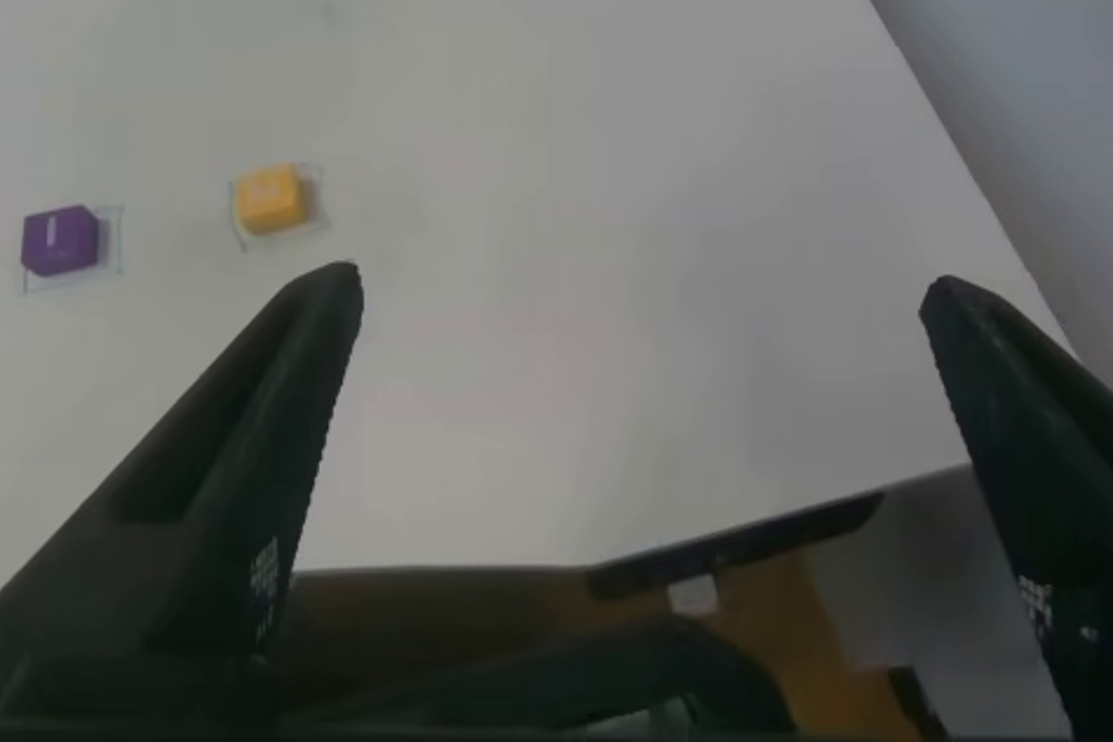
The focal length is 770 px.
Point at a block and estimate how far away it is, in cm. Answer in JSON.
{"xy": [62, 233], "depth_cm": 38.5}
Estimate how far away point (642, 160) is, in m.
0.411
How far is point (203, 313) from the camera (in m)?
0.380
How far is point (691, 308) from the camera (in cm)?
37.1
